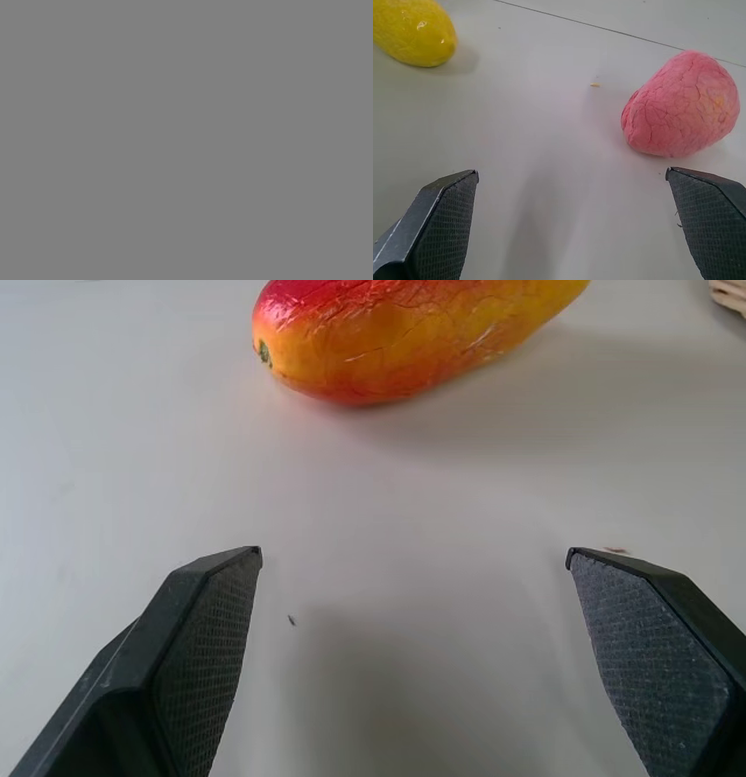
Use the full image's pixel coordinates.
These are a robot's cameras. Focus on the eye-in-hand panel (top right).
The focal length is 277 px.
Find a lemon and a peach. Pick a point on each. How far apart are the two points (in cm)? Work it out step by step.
Lemon: at (406, 30), depth: about 18.1 cm
Peach: at (682, 105), depth: about 15.5 cm
Gap in the image plane: about 17.9 cm
Depth gap = 18.1 - 15.5 = 2.6 cm
Total distance = sqrt(gap in the image plane^2 + depth gap^2) = sqrt(17.9^2 + 2.6^2) = 18.1 cm
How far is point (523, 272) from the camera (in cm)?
12.4
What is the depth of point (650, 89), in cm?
16.5
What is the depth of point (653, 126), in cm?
16.6
